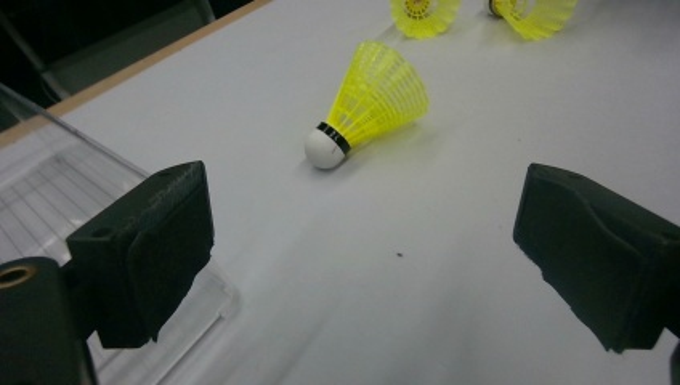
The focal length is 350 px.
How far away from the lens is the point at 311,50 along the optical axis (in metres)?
0.371

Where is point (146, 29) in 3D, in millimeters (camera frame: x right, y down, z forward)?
(-875, -738, 1563)

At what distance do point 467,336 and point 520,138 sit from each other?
138 millimetres

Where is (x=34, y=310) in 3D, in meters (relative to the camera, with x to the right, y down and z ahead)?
(-0.047, 0.018, 0.053)

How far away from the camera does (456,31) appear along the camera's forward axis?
348 millimetres

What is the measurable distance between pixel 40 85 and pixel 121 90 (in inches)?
53.37

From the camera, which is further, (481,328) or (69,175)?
(69,175)

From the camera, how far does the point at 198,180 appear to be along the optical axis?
0.288 feet

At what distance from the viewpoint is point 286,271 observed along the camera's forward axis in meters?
0.184

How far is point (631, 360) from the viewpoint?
0.427ft

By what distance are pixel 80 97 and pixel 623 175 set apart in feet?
1.833

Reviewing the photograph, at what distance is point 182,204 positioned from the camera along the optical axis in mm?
80

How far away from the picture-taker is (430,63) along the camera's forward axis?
31.0cm

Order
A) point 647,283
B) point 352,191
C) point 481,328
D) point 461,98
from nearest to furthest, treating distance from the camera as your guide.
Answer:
point 647,283 < point 481,328 < point 352,191 < point 461,98

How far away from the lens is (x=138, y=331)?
0.215 ft

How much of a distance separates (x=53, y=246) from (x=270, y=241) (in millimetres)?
149

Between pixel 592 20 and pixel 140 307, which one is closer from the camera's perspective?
pixel 140 307
